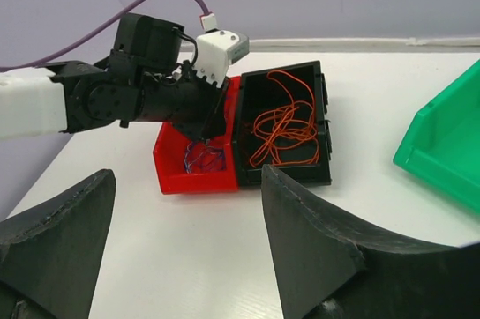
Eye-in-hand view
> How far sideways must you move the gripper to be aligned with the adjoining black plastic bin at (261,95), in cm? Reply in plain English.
The side offset from the fingertips to the adjoining black plastic bin at (261,95) works out to 10.6 centimeters to the right.
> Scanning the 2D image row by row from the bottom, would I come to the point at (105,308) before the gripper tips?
Yes.
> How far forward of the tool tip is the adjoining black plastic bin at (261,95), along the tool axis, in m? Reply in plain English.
The along-axis distance from the fingertips to the adjoining black plastic bin at (261,95) works out to 0.321 meters.
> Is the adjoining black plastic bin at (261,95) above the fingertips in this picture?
Yes.
